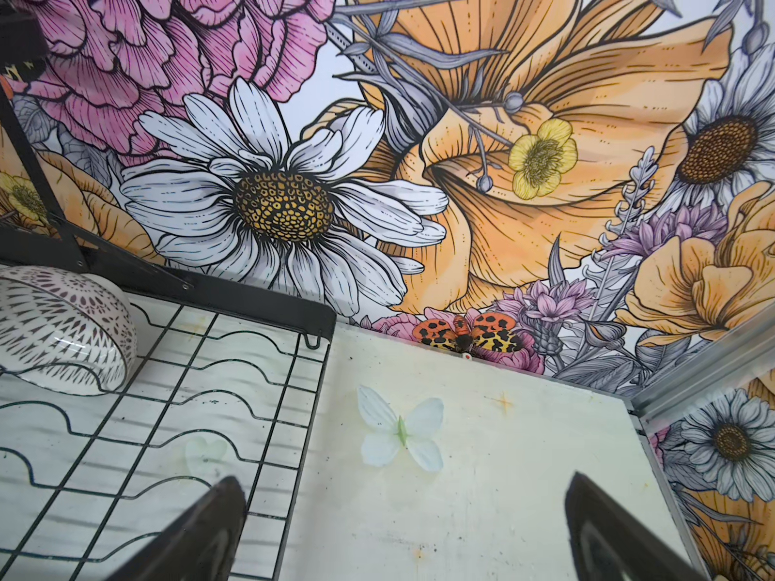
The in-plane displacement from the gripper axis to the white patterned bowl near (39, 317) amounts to 30.7 cm left and 4.3 cm down.
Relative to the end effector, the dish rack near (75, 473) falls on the left.
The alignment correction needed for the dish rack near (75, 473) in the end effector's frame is 23.9 cm left and 12.1 cm down.
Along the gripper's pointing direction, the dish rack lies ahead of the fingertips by 10.4 cm.
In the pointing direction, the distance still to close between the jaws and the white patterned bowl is 18.7 cm.
